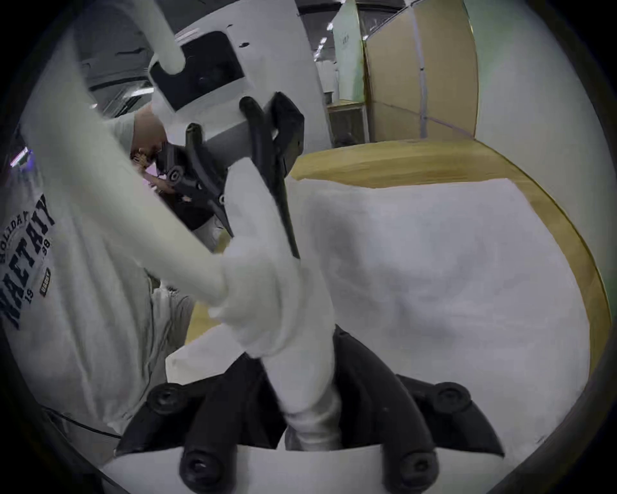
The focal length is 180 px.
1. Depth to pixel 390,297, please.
6.3 in.
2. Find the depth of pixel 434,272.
6.3 in.
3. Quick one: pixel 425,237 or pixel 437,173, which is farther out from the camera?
Pixel 437,173.
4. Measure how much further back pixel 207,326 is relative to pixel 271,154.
4.0 in.
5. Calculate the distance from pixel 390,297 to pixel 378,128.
70.4 in.
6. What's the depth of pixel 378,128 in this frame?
54.8 in.
